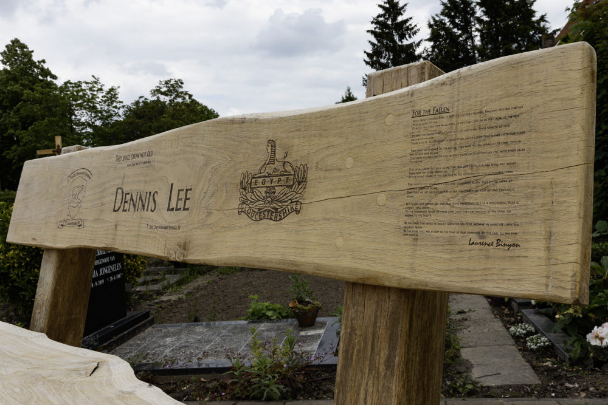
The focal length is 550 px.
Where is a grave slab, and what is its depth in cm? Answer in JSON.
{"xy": [221, 341], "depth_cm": 351.2}
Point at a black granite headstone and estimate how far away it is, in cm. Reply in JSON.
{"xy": [106, 292], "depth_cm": 388.8}
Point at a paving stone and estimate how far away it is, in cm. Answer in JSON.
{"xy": [499, 365], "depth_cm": 288.5}
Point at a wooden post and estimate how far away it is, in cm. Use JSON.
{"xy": [64, 290], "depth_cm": 204.7}
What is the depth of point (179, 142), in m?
1.663
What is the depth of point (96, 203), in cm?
184.9
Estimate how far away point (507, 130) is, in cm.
118.5
